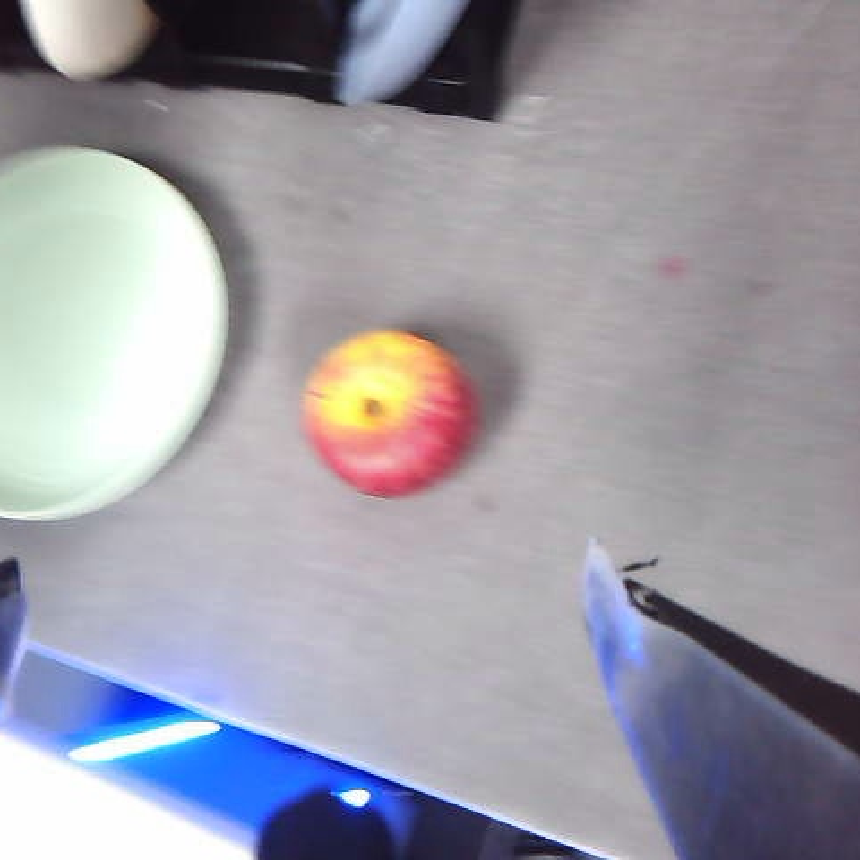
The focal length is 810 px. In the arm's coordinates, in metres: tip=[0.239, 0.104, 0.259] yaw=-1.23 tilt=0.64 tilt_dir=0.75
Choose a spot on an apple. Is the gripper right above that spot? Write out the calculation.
Apple: pixel (389, 398)
Where the gripper would land: (464, 596)
Error right in the image ≈ -0.022 m
Error up in the image ≈ 0.079 m
Image right, in the arm's axes = (cos(yaw), sin(yaw)) = (cos(-1.23), sin(-1.23)) = (0.334, -0.942)
Image up, in the arm's axes = (-sin(yaw), cos(yaw)) = (0.942, 0.334)
Move = error right × image right + error up × image up = -0.022 × (0.334, -0.942) + 0.079 × (0.942, 0.334) = (0.067, 0.047) m
New position = tip + move = (0.239, 0.104) + (0.067, 0.047) = (0.306, 0.151) m
Distance to move = √(0.067² + 0.047²) = 0.082 m
Lined up (within 0.02 m)? 0.082 ≥ 0.02, so no
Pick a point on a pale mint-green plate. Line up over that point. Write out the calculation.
Pale mint-green plate: pixel (58, 323)
Where the gripper would land: (464, 596)
Error right in the image ≈ -0.221 m
Error up in the image ≈ 0.147 m
Image right, in the arm's axes = (cos(yaw), sin(yaw)) = (cos(-1.23), sin(-1.23)) = (0.334, -0.942)
Image up, in the arm's axes = (-sin(yaw), cos(yaw)) = (0.942, 0.334)
Move = error right × image right + error up × image up = -0.221 × (0.334, -0.942) + 0.147 × (0.942, 0.334) = (0.065, 0.257) m
New position = tip + move = (0.239, 0.104) + (0.065, 0.257) = (0.304, 0.361) m
Distance to move = √(0.065² + 0.257²) = 0.265 m
Lined up already (within 0.02 m)? 0.265 ≥ 0.02, so no
